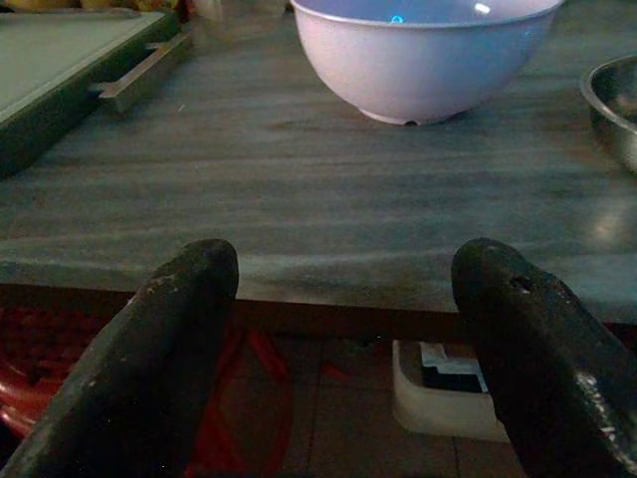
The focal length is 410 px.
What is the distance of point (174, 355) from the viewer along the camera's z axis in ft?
0.210

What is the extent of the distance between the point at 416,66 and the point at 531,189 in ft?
0.274

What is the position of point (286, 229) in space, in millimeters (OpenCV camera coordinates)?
(-17, -3, 178)

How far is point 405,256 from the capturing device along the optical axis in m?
0.166

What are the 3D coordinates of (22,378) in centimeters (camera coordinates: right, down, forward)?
(-30.3, 14.3, 39.9)

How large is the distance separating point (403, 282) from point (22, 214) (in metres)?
0.179

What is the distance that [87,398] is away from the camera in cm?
5.4

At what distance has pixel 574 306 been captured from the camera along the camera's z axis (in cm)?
6.8

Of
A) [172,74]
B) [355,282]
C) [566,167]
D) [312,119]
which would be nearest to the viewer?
[355,282]

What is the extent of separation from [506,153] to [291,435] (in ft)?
2.373

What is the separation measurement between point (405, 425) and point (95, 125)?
73.2 cm

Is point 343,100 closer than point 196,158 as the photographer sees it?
No

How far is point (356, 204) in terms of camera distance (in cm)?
18.9

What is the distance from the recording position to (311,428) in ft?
2.559

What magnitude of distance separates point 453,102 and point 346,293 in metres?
0.132

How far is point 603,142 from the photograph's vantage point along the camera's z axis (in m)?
0.186

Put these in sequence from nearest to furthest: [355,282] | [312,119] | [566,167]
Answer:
[355,282] → [566,167] → [312,119]

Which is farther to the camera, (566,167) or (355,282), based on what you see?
(566,167)

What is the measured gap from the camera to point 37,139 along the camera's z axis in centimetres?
23.8

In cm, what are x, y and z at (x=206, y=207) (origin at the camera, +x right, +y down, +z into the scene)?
(-5.5, -1.4, 19.0)

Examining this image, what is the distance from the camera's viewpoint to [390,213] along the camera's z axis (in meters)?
0.184

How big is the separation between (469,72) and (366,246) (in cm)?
10.8
